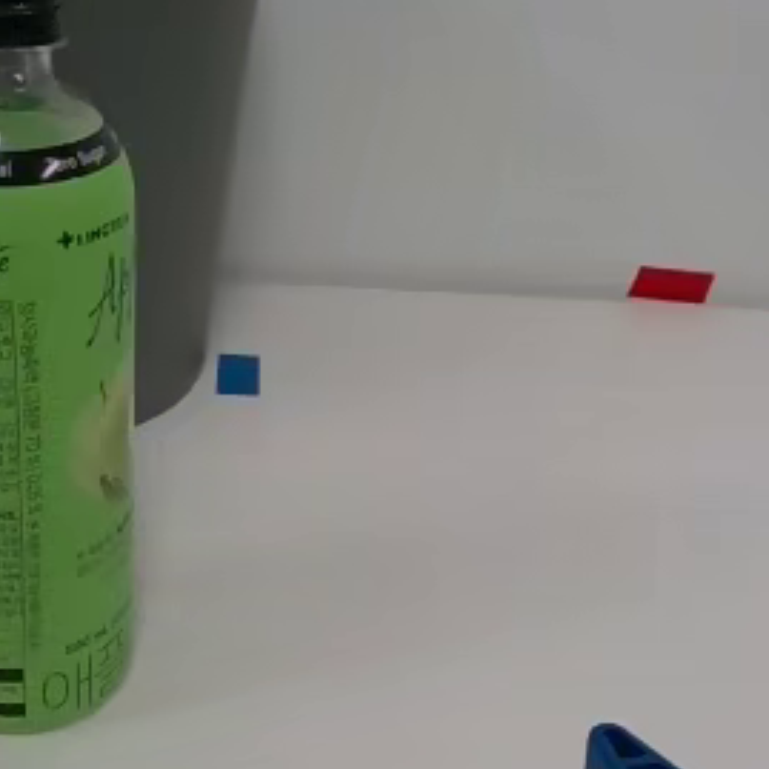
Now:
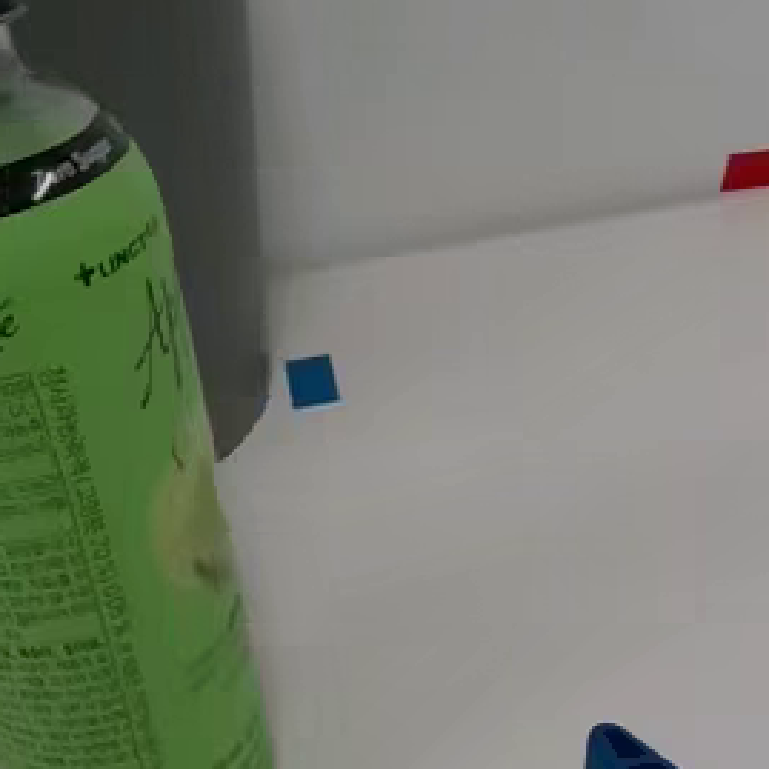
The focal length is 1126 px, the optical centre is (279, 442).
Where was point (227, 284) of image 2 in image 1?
[183, 274]
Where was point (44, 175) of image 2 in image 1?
[53, 162]
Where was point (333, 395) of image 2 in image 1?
[253, 390]
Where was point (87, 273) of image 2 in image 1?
[67, 239]
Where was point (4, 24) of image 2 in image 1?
[48, 50]
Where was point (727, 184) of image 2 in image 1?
[635, 291]
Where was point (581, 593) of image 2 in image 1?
[408, 586]
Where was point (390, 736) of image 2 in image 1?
[225, 659]
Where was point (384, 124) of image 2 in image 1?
[354, 169]
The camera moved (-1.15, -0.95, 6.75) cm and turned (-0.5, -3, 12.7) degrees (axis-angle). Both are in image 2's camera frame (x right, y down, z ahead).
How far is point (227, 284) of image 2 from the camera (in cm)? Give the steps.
In image 1: (183, 274)
Lens distortion: small
Corrected for the turn = (183, 274) rotated by (0.5, 3, -12.7) degrees = (206, 283)
Shift in x = 206 − 227 = -21 px
Pixels from centre = 206 − 279 = -73 px
Depth = (focal length × move right − pixels from centre × move ahead) / shift = (1126 × (-1.15) − (-73) × 6.75) / (-21) = (-1294.9 − (-492.75)) / (-21) = -802.15 / (-21) = 38.2 cm
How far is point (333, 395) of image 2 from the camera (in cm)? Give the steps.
In image 1: (253, 390)
Lens distortion: small
Corrected for the turn = (253, 390) rotated by (0.5, 3, -12.7) degrees = (300, 381)
Shift in x = 300 − 333 = -33 px
Pixels from centre = 300 − 279 = 21 px
Depth = (focal length × move right − pixels from centre × move ahead) / shift = (1126 × (-1.15) − 21 × 6.75) / (-33) = (-1294.9 − 141.75) / (-33) = -1436.65 / (-33) = 43.5 cm
